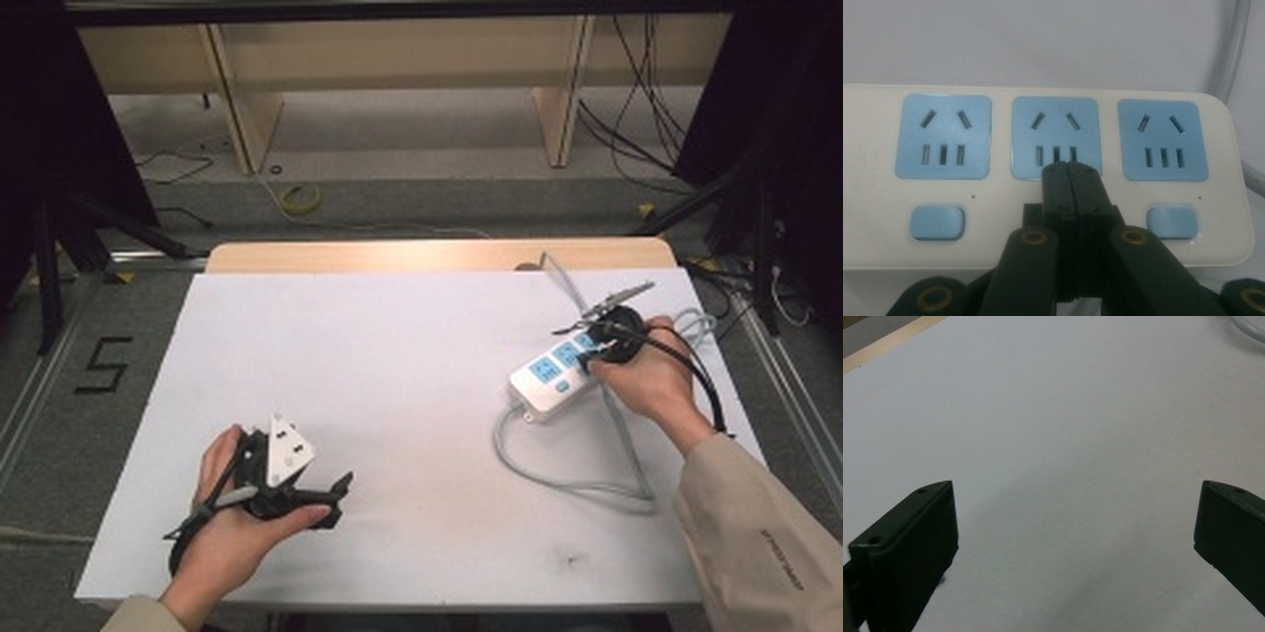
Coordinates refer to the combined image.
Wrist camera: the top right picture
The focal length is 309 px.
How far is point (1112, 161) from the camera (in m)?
0.117
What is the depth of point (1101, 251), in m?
0.077
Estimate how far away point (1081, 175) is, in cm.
8.9
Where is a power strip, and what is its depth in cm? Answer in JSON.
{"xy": [852, 173], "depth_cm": 11.0}
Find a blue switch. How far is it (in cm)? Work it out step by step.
Pixel: (937, 223)
Edges: (910, 222), (964, 222)
Apparent size = 964 - 910 = 54 px
True size ~ 1.8 cm
Distance = focal length * true size / apparent size = 309 * 1.8 / 54 = 10.3 cm
